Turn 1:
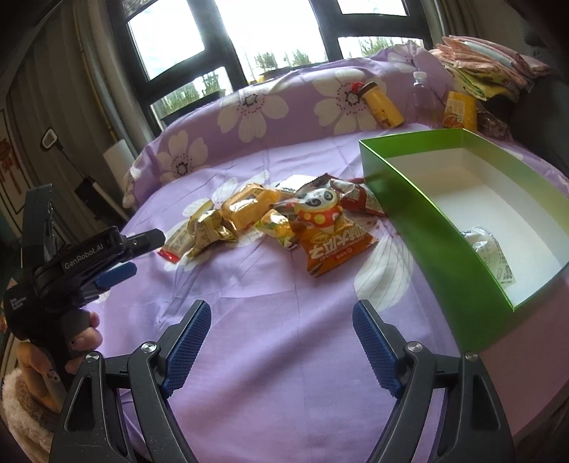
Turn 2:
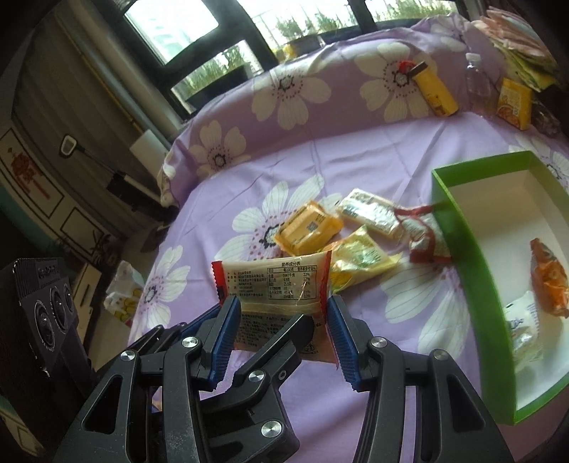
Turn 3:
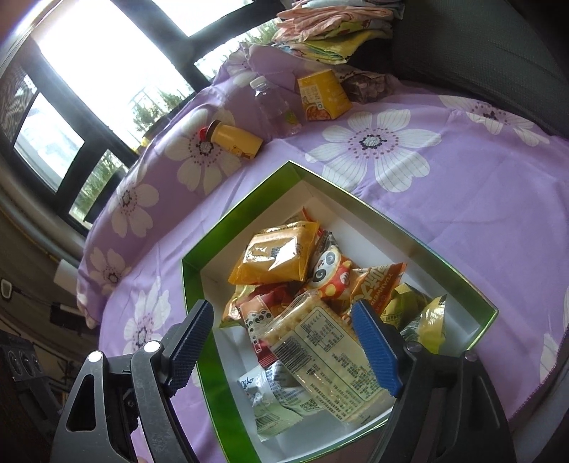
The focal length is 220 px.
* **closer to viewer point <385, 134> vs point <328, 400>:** point <328, 400>
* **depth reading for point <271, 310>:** 0.203 m
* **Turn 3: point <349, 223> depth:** 0.253 m
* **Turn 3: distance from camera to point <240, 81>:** 0.469 m
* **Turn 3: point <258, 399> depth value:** 0.145 m
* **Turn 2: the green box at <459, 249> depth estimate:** 0.180 m
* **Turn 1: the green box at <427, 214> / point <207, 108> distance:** 0.745 m
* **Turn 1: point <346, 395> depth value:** 0.124 m
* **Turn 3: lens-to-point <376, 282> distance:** 0.168 m
